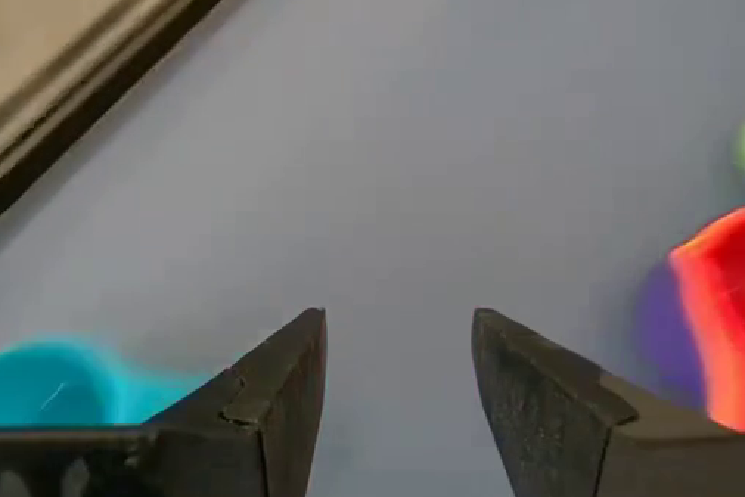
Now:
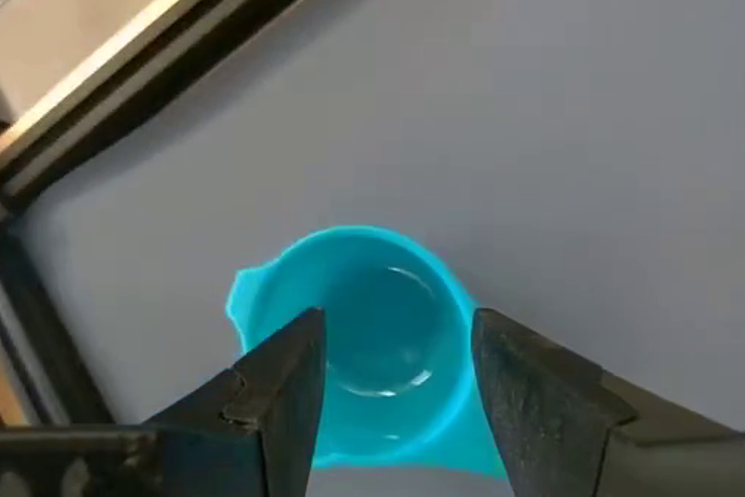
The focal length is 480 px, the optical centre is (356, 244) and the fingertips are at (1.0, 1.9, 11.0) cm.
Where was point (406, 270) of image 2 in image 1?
[81, 386]
